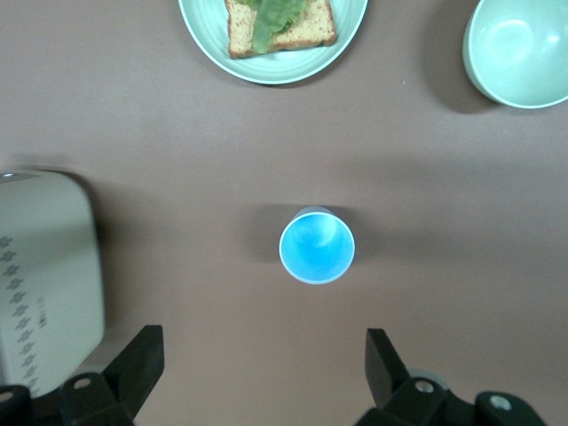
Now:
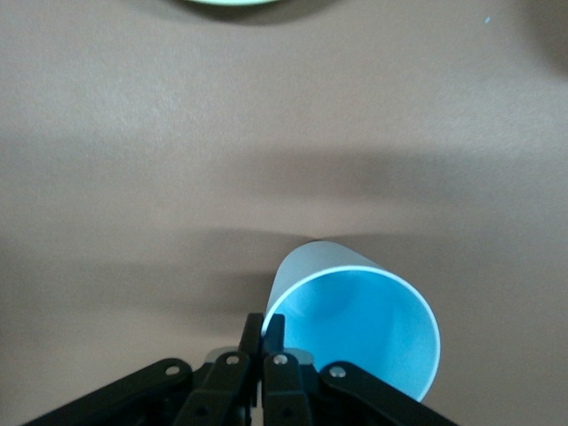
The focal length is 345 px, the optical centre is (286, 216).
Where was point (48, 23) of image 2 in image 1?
[185, 90]
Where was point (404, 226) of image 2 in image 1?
[365, 191]
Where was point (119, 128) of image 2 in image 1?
[216, 140]
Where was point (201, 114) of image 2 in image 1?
[257, 132]
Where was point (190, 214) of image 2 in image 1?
[250, 184]
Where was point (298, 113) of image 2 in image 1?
[307, 131]
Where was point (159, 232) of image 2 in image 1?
[234, 194]
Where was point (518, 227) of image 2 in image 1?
[429, 192]
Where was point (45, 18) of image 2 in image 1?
[184, 88]
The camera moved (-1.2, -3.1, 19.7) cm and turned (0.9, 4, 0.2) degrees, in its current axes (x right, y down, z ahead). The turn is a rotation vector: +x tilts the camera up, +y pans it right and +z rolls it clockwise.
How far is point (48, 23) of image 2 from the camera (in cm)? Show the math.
Match in image 1: (185, 90)
Lens distortion: small
With the camera's turn undone = (185, 90) rotated by (-0.9, -4, -0.2) degrees = (158, 94)
Shift in x = 158 - 48 = 110 px
Pixels from centre = 158 - 286 = -128 px
Depth = (focal length × move right - pixels from centre × move ahead) / shift = (345 × (-1.2) - (-128) × 19.7) / 110 = (-414 - (-2521.6)) / 110 = 2107.6 / 110 = 19.2 cm
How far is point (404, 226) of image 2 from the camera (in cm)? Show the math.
Match in image 1: (365, 191)
Lens distortion: small
With the camera's turn undone = (365, 191) rotated by (-0.9, -4, -0.2) degrees = (340, 197)
Shift in x = 340 - 404 = -64 px
Pixels from centre = 340 - 286 = 54 px
Depth = (focal length × move right - pixels from centre × move ahead) / shift = (345 × (-1.2) - 54 × 19.7) / (-64) = (-414 - 1063.8) / (-64) = -1477.8 / (-64) = 23.1 cm
